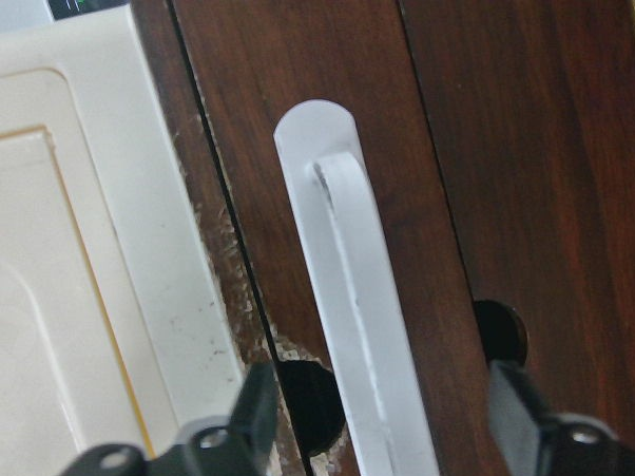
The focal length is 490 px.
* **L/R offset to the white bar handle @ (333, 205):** 1.5 centimeters left
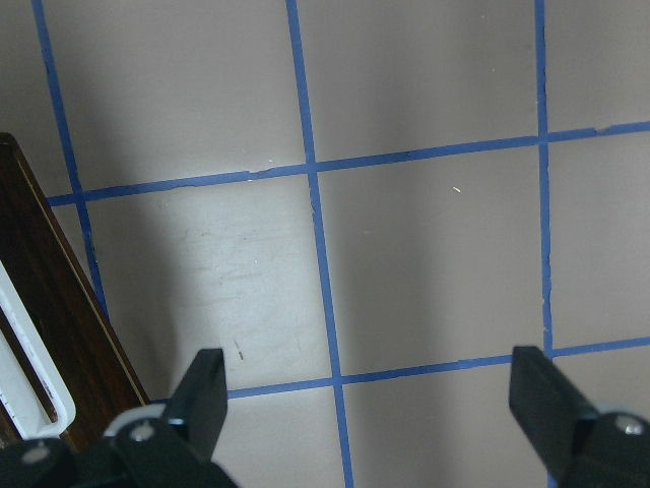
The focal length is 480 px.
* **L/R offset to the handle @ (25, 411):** 23.4 centimeters left
